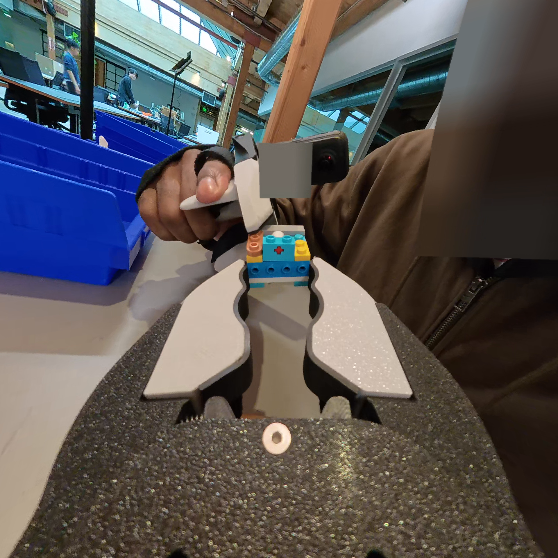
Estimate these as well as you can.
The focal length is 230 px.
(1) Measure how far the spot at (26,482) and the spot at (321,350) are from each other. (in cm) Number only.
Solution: 16.0
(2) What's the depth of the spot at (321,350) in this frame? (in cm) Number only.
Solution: 7.4
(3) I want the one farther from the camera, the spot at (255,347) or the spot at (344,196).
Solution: spot at (344,196)
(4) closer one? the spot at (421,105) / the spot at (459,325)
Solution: spot at (459,325)
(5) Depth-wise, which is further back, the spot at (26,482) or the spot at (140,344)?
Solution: spot at (26,482)
